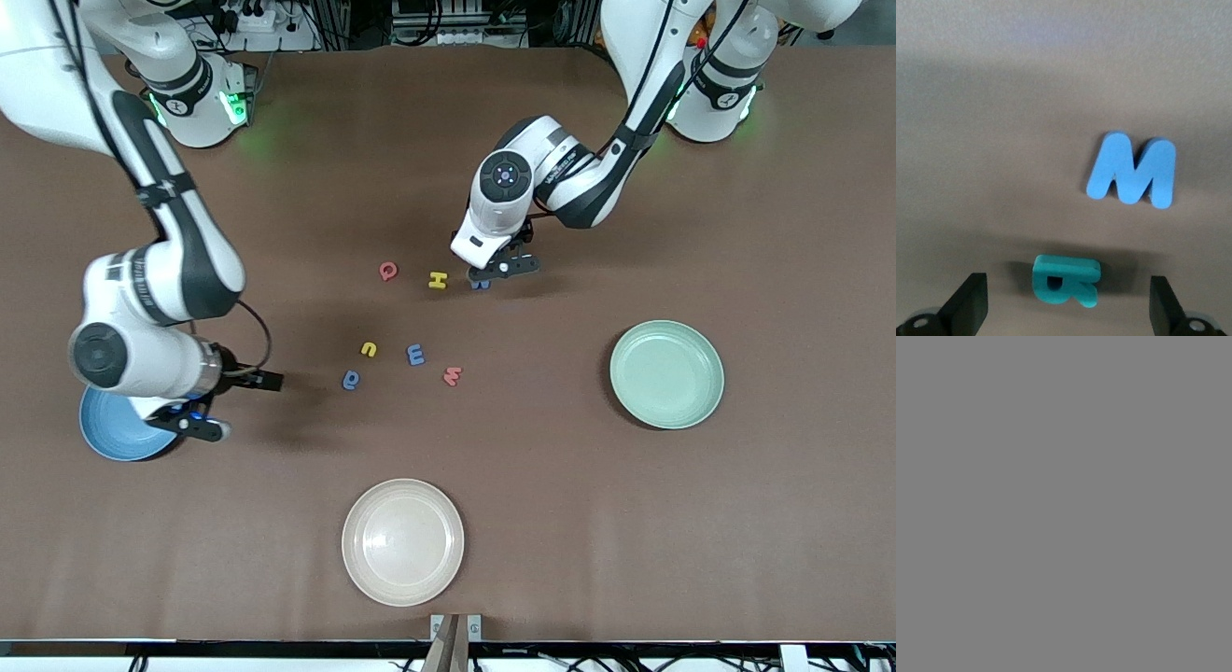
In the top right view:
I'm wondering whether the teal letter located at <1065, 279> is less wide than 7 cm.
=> yes
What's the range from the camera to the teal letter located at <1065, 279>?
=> about 15.7 cm
